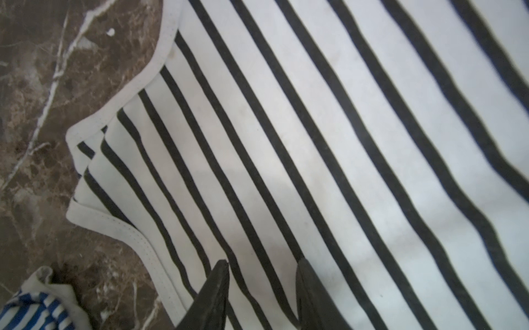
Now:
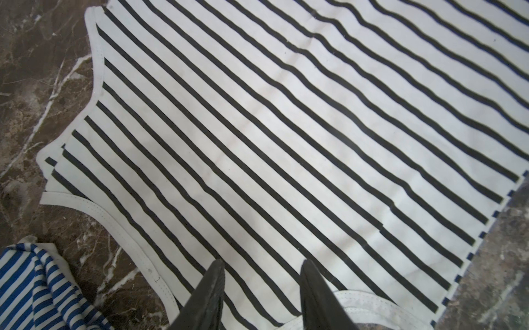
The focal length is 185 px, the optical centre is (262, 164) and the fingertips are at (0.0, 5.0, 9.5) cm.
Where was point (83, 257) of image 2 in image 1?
[104, 312]
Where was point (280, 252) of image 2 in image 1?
out of view
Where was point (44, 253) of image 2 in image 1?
[57, 306]
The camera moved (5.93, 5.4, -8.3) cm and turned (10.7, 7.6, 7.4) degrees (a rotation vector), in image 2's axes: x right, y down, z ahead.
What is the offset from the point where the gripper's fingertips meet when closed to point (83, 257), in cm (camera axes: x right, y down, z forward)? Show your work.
Match in image 1: (104, 312)
Lens distortion: small
Corrected for the turn = (104, 312) rotated by (-10.7, -7.6, -7.4) degrees = (42, 443)
Parallax in y = 443 - 257 = 186 px
Pixels from centre = 443 - 164 = 279 px
Depth = (focal length * move down - pixels from centre * move ahead) / parallax = (185 * 5.4 - 279 * (-8.3)) / 186 = (999 - (-2315.7)) / 186 = 3314.7 / 186 = 17.8 cm
Right of the camera ≈ -17.3 cm
Down from the camera ≈ 8.4 cm
From the fingertips = (right, down, depth) - fingertips = (-17.3, 8.4, 17.8) - (0.0, 5.0, 9.5) = (-17.3, 3.4, 8.3) cm
Between the fingers? no
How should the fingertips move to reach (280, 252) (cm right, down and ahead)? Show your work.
Match in image 1: out of view, so can't triangulate
Depth ≈ 15.9 cm
Right of the camera ≈ 1.6 cm
Down from the camera ≈ 7.0 cm
From the fingertips = (right, down, depth) - fingertips = (1.6, 7.0, 15.9) - (0.0, 5.0, 9.5) = (1.6, 2.0, 6.4) cm
Between the fingers? no
